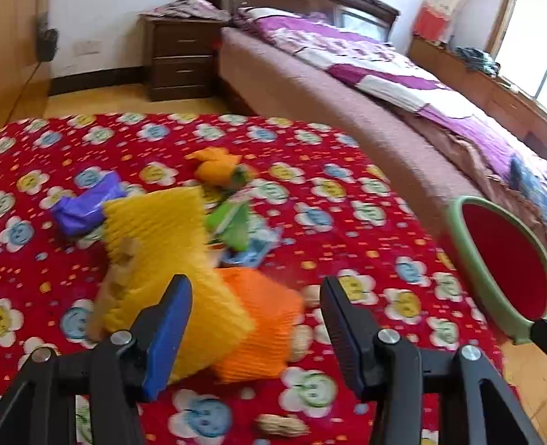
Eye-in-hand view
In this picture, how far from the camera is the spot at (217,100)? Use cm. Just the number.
166.5
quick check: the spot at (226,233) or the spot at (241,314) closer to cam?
spot at (241,314)
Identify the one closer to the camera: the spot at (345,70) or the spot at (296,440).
spot at (296,440)
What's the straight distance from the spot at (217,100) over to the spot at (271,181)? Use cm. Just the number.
155.9
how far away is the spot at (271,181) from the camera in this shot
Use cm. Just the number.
31.8
